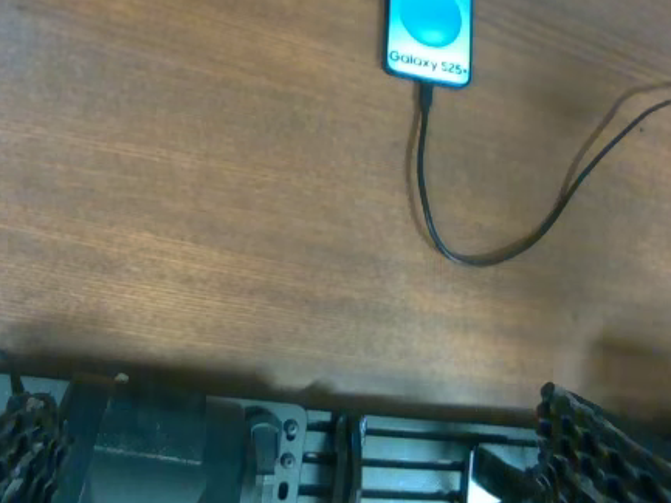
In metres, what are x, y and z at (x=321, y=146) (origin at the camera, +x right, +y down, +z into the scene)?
(-0.011, -0.078, 0.370)

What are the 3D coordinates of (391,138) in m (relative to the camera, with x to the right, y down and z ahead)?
(0.042, -0.088, 0.391)

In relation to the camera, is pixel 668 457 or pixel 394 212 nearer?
pixel 668 457

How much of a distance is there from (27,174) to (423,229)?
27.8 centimetres

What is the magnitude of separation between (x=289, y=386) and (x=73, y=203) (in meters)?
0.186

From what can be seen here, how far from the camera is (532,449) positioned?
39.6 cm

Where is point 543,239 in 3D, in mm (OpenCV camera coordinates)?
(173, -11, 430)

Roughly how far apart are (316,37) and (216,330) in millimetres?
229

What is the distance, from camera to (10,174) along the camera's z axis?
298 millimetres

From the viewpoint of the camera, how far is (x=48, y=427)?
9.0cm

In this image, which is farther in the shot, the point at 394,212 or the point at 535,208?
the point at 535,208

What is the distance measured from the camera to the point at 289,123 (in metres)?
0.364

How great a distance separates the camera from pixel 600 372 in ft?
1.434

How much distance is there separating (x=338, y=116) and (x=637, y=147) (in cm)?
29.5

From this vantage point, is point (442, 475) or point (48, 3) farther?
point (442, 475)

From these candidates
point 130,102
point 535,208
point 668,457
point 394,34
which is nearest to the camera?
point 668,457

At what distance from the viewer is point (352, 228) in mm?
372

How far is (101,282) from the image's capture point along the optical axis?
0.310 metres

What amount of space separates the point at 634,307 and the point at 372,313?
0.251 meters

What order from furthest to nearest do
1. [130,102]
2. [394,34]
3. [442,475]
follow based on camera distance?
1. [394,34]
2. [442,475]
3. [130,102]

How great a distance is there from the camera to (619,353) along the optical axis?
17.53 inches

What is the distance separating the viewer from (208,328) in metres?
0.331

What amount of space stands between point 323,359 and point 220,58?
0.226 metres
